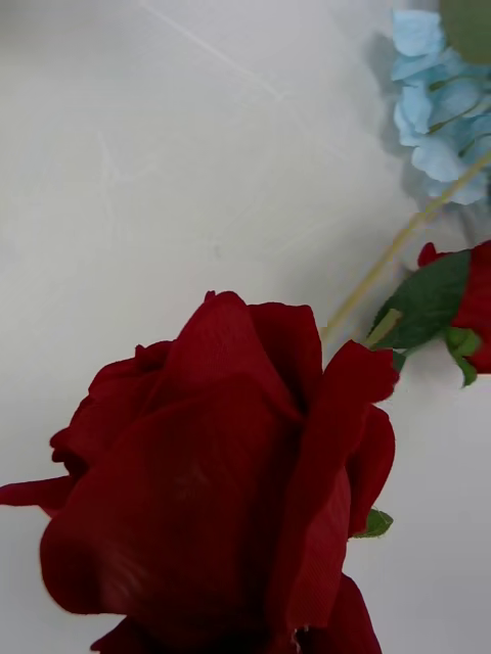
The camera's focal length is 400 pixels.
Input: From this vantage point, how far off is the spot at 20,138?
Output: 20.3 cm
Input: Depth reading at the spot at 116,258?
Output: 22.6 cm
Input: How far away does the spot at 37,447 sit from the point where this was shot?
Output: 23.7 cm
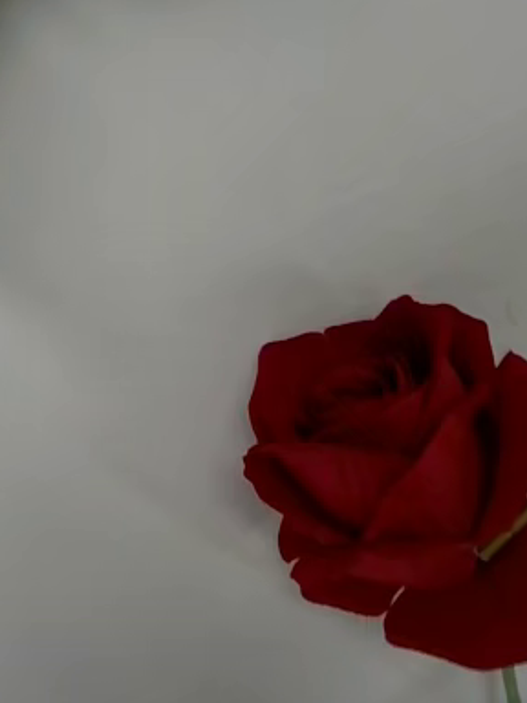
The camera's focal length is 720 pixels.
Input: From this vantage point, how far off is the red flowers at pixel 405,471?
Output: 15.5 cm
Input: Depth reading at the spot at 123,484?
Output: 22.3 cm
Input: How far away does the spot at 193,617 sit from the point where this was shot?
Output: 23.4 cm
